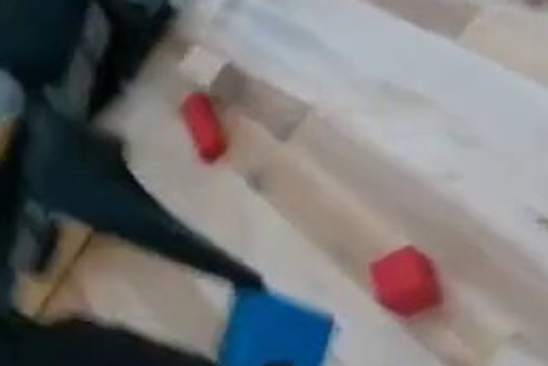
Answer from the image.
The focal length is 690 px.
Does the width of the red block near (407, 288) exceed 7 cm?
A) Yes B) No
B)
